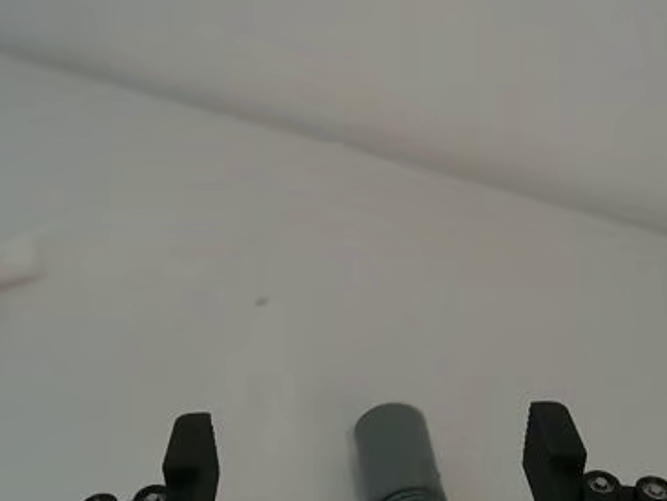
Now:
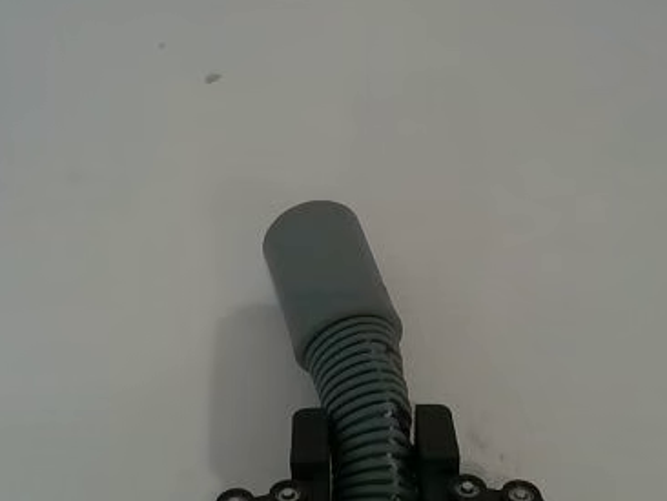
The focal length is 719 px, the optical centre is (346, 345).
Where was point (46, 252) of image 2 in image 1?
[128, 426]
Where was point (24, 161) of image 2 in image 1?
[115, 352]
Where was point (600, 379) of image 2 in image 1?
out of view
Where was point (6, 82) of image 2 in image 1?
[103, 289]
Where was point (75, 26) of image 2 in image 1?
[161, 253]
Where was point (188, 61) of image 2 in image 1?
[247, 291]
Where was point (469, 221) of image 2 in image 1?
[455, 439]
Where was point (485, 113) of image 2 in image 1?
[469, 359]
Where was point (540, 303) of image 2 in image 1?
out of view
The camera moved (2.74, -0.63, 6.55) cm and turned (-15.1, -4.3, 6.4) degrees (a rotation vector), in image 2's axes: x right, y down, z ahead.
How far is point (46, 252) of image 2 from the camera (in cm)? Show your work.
In image 1: (128, 426)
Lens distortion: small
With the camera's turn undone = (128, 426) rotated by (15.1, 4.3, -6.4) degrees = (185, 256)
Shift in x = 185 - 46 = 139 px
Pixels from centre = 185 - 346 = -161 px
Depth = (focal length * move right - pixels from centre * move ahead) / shift = (719 * 2.74 - (-161) * 6.55) / 139 = (1970.06 - (-1054.55)) / 139 = 3024.61 / 139 = 21.8 cm
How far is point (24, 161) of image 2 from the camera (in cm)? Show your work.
In image 1: (115, 352)
Lens distortion: small
With the camera's turn undone = (115, 352) rotated by (15.1, 4.3, -6.4) degrees = (159, 184)
Shift in x = 159 - 24 = 135 px
Pixels from centre = 159 - 346 = -187 px
Depth = (focal length * move right - pixels from centre * move ahead) / shift = (719 * 2.74 - (-187) * 6.55) / 135 = (1970.06 - (-1224.85)) / 135 = 3194.91 / 135 = 23.7 cm
